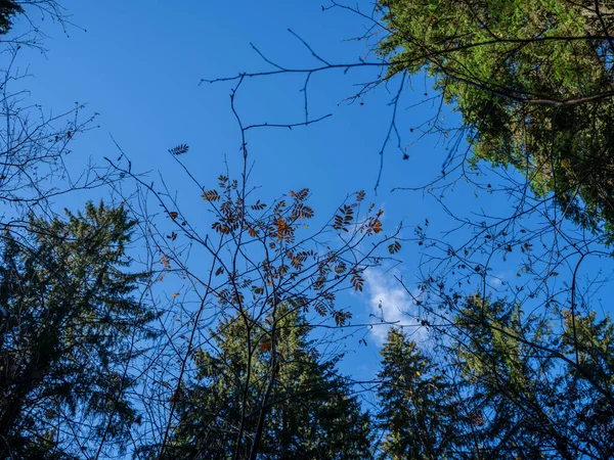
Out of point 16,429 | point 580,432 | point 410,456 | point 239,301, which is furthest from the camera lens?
point 410,456

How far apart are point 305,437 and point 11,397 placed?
7.91m

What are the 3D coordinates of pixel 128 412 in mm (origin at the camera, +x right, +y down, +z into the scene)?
(-1897, 1941, 4070)

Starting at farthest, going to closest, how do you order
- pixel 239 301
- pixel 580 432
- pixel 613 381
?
pixel 613 381 → pixel 580 432 → pixel 239 301

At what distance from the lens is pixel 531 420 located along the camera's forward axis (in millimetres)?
2984

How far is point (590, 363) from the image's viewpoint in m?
6.13

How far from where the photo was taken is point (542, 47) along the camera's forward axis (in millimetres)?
5102

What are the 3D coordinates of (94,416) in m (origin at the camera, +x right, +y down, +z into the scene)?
(-2.67, 2.35, 4.81)

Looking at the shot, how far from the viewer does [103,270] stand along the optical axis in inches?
173

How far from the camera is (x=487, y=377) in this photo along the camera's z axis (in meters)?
4.54

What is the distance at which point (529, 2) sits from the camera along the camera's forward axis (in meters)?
5.05

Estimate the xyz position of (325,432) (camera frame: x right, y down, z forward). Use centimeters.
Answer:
(53, 567, 1070)

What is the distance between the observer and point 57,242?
4.30 m

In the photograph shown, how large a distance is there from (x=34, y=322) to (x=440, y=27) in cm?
690

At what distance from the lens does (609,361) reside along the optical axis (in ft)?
19.2

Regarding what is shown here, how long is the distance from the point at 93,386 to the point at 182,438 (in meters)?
4.81

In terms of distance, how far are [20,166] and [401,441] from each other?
1135cm

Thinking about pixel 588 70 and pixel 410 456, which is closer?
pixel 588 70

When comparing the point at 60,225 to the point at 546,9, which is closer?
the point at 60,225

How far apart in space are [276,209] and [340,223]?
26.0 inches

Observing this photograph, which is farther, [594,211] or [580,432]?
[594,211]

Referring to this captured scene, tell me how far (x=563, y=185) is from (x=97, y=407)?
733 cm

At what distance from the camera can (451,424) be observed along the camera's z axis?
5094mm
